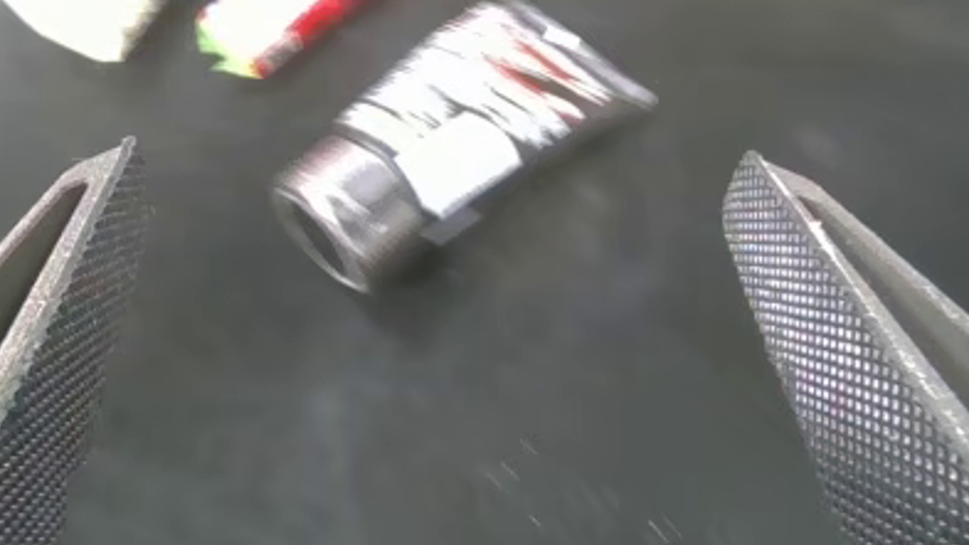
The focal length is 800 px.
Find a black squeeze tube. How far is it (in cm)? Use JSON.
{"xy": [499, 94], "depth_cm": 28.0}
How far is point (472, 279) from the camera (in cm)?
28.4
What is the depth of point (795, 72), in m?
0.290
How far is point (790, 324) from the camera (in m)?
0.109
